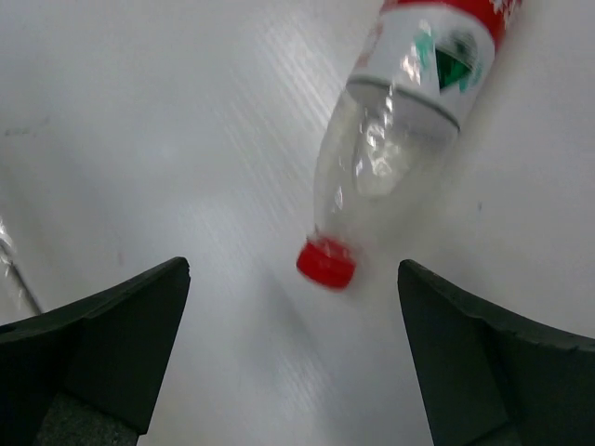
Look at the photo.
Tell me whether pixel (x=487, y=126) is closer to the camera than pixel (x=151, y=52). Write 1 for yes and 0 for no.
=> 1
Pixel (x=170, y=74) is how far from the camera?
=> 9.8 inches
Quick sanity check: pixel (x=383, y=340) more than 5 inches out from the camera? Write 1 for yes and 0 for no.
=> 1
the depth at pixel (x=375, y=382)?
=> 9.1 inches
